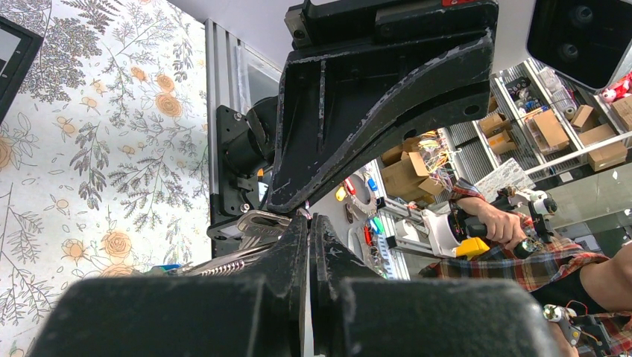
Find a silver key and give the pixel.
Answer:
[256,227]

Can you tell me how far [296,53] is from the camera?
0.557 feet

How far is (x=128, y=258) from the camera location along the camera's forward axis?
0.341 m

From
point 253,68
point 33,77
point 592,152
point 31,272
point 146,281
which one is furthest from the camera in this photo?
point 592,152

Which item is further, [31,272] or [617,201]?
[617,201]

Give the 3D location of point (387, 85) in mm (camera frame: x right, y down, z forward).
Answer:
(34, -47, 156)

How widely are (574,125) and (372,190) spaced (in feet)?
10.826

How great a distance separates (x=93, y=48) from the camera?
411mm

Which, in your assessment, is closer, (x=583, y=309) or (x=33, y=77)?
(x=33, y=77)

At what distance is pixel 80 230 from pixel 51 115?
0.131 meters

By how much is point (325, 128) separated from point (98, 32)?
1.435ft

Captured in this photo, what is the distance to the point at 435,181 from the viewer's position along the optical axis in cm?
305.0

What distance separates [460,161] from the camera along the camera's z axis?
12.286 feet

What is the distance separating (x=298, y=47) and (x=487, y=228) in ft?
3.109

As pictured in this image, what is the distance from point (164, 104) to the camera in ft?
1.517

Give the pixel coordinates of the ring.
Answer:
(179, 265)

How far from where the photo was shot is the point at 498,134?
11.560 feet

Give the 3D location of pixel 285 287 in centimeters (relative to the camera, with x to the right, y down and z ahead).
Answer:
(-0.7, 2.3, 6.9)

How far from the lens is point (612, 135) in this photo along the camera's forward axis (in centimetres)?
292.2
